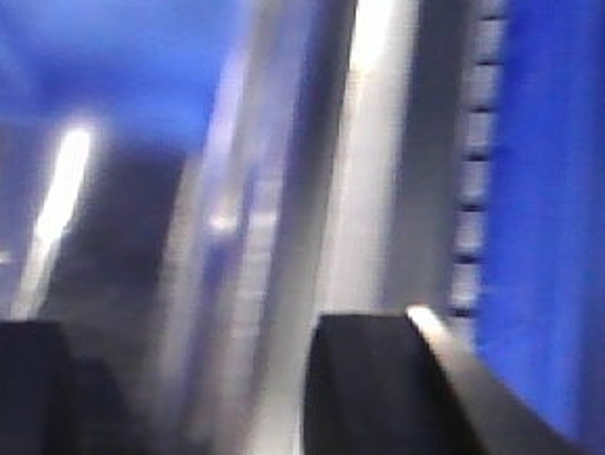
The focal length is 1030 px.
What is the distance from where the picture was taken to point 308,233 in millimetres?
144

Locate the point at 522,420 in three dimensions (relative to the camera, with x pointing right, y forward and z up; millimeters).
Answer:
(18, 95, -16)

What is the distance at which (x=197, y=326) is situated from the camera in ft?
0.55

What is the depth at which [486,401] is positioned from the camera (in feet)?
0.32

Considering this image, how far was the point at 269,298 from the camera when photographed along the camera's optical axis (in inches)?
5.59

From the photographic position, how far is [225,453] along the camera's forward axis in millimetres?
139

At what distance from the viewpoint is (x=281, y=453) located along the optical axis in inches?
5.50

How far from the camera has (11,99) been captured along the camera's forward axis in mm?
217

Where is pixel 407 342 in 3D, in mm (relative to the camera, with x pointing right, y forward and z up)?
(11, 111, -12)

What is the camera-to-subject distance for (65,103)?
21.9 centimetres

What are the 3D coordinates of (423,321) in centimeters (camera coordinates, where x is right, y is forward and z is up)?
(1.2, 11.3, -1.0)

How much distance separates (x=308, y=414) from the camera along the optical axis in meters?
0.12
